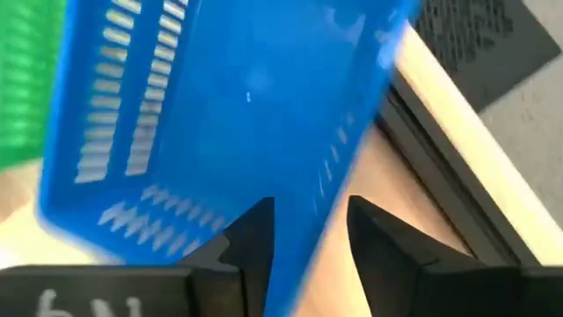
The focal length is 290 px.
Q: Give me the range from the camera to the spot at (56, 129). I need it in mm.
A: 103 mm
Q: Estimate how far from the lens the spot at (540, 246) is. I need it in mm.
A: 139 mm
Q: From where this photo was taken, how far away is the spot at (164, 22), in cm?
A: 12.8 cm
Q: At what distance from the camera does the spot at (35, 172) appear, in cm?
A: 17.7 cm
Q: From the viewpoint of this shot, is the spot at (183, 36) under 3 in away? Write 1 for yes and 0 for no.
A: 0
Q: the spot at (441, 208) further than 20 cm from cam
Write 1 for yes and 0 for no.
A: 0
